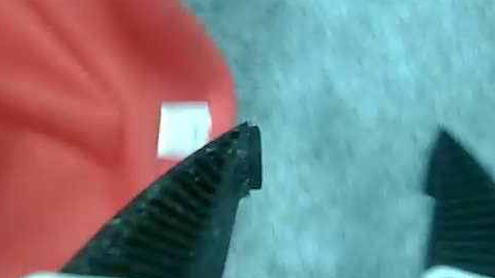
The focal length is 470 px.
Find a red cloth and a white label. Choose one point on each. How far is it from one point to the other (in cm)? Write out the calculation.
Red cloth: pixel (58, 51), depth ≈ 14.8 cm
White label: pixel (184, 129), depth ≈ 16.0 cm
Offset across the image ≈ 4.5 cm
Depth offset = 16.0 - 14.8 = 1.2 cm
Total distance = √(offset across the image² + depth offset²) = √(4.5² + 1.2²) = 4.7 cm
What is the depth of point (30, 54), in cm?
14.7
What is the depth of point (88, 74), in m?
0.151
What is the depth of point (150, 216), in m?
0.095
